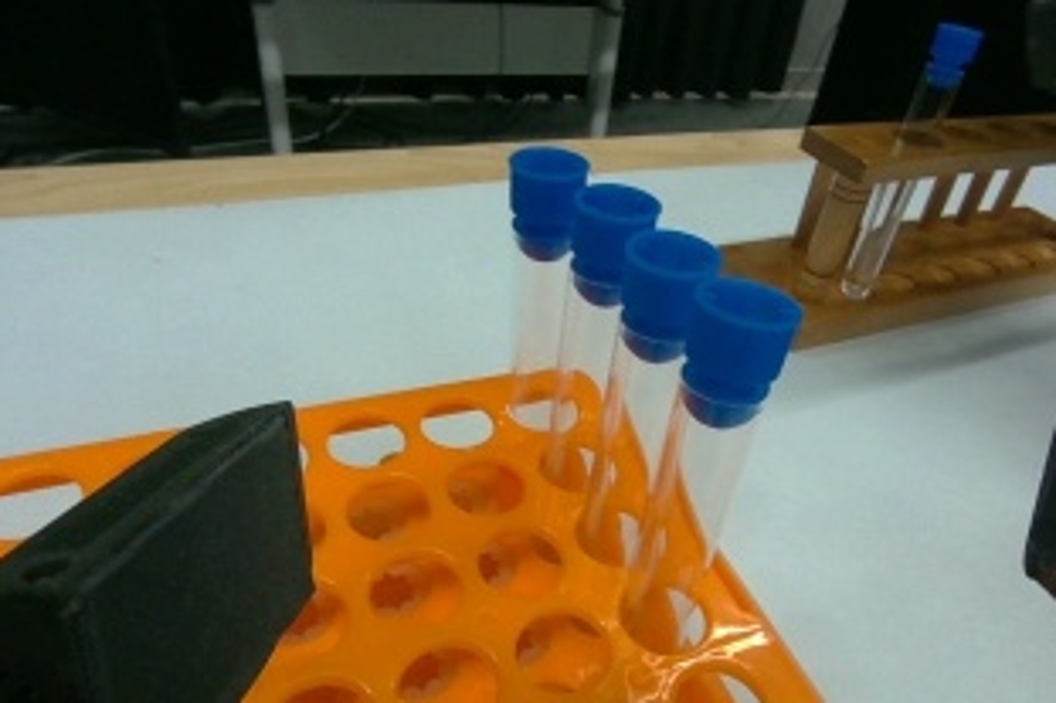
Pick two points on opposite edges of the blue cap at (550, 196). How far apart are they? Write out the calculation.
Physical span ~ 2.3 cm
Edge pixels: (550, 147), (550, 259)
Apparent span = 259 - 147 = 112 px
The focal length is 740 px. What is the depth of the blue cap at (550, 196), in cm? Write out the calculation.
Depth = focal length * physical span / apparent span = 740 * 2.3 / 112 = 15.2 cm
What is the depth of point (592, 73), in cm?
180.5
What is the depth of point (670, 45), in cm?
237.8
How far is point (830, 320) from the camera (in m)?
0.319
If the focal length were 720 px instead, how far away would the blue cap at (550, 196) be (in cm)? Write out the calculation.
Depth = focal length * physical span / apparent span = 720 * 2.3 / 112 = 14.8 cm
